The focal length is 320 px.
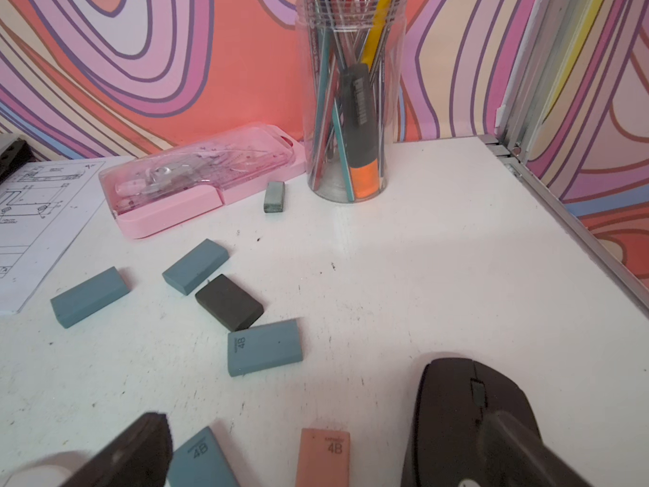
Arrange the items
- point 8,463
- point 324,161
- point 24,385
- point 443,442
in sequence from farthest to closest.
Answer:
point 324,161 > point 24,385 > point 8,463 > point 443,442

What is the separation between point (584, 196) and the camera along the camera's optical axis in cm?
33.9

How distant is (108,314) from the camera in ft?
0.785

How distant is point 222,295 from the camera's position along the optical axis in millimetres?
238

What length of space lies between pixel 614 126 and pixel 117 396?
46.2 cm

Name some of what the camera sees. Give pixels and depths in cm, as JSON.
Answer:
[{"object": "black mouse", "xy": [458, 410], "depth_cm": 15.2}, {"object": "pencil jar", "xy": [349, 113], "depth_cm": 28.0}, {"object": "pink case", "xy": [196, 181], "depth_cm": 32.7}]

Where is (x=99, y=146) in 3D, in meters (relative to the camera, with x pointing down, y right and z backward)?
(-0.114, -0.282, -0.417)

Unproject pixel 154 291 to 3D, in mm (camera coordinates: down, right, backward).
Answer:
(35, -131, -253)

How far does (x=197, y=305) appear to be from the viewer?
243 millimetres

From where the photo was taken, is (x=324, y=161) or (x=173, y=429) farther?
(x=324, y=161)

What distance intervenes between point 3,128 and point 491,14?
585 millimetres

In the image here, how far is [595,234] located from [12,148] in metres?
0.660

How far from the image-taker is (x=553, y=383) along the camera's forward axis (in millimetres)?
192

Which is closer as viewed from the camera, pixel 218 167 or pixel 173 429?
pixel 173 429

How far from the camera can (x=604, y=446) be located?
0.167m

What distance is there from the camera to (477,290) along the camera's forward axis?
0.244 metres

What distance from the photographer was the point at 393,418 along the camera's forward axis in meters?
0.180

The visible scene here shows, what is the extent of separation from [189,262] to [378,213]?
0.175m
